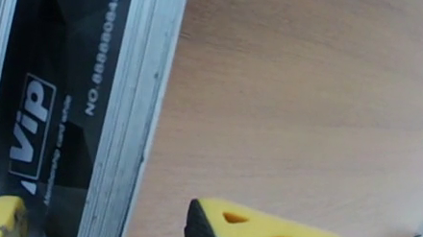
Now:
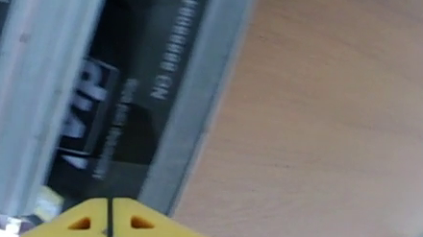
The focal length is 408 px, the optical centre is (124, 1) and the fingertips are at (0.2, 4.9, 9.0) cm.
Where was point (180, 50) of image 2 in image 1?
[105, 59]
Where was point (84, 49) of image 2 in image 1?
out of view
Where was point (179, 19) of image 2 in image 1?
[105, 26]
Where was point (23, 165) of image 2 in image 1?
out of view
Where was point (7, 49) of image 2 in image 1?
out of view
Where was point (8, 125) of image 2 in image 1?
out of view
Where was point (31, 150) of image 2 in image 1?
out of view
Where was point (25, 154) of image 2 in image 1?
out of view
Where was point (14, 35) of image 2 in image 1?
out of view
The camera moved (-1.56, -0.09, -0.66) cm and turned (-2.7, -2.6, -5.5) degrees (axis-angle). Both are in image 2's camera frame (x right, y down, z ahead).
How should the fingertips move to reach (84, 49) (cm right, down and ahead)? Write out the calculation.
Match in image 1: out of view, so can't triangulate
Depth ≈ 9.7 cm
Right of the camera = (x - centre x) * depth / focal length = (84 - 124) * 9.7 / 408 = -1.0 cm
Down from the camera = (y - centre y) * depth / focal length = (49 - 1) * 9.7 / 408 = 1.1 cm
Offset = (right, down, depth) - fingertips = (-1.0, 1.1, 9.7) - (0.2, 4.9, 9.0) = (-1.2, -3.8, 0.7) cm
Between the fingers? no
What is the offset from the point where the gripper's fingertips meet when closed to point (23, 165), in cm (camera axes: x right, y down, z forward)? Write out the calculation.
Match in image 1: out of view, so can't triangulate
Depth ≈ 9.5 cm
Right of the camera ≈ -2.6 cm
Down from the camera ≈ 4.2 cm
Offset = (right, down, depth) - fingertips = (-2.6, 4.2, 9.5) - (0.2, 4.9, 9.0) = (-2.8, -0.7, 0.5) cm
Between the fingers? maybe
